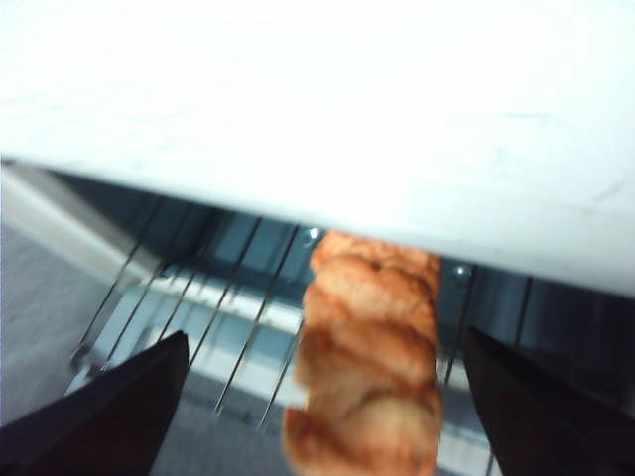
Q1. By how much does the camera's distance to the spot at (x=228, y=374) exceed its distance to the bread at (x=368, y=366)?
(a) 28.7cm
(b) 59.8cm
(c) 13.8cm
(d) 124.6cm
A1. c

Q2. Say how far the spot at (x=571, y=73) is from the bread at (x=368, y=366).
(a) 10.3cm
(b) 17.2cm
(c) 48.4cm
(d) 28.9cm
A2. a

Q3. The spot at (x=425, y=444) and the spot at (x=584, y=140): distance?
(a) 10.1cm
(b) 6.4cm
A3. a

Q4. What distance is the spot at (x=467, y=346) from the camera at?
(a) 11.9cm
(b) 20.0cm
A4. a

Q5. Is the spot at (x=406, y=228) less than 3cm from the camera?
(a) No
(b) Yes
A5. a

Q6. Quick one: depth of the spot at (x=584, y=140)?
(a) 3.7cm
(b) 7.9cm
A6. b

